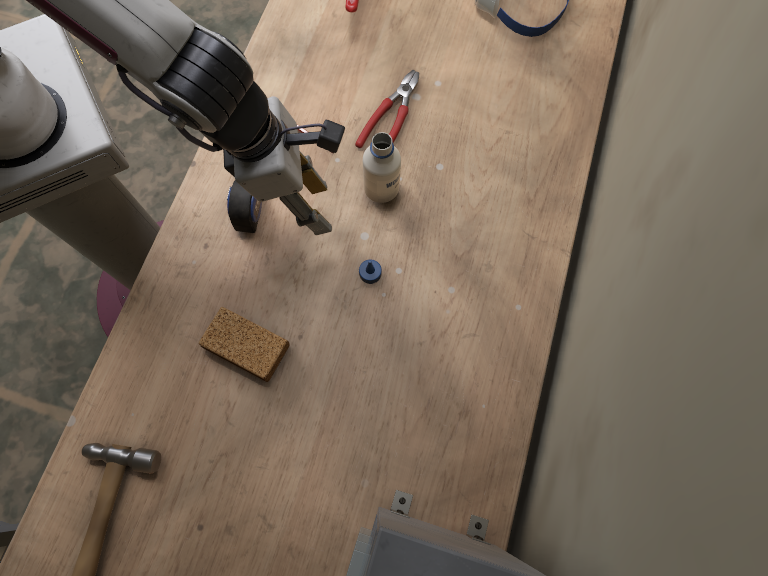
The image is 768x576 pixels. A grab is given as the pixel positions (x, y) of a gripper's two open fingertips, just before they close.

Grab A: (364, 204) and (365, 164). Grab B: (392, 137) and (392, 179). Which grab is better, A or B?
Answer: B

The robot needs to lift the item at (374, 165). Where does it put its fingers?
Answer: [[357, 158], [407, 156]]

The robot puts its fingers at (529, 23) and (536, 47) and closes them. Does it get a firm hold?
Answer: Yes

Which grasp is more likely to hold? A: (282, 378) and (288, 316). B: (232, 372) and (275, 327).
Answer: B

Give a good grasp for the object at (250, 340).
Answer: [[231, 371], [261, 320]]

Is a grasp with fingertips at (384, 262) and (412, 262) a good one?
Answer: No

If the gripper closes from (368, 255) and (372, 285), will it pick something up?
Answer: Yes

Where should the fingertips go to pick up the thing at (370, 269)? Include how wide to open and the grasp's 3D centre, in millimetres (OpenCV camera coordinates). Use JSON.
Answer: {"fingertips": [[362, 255], [378, 284]], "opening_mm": 53, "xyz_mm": [-20, -26, 828]}

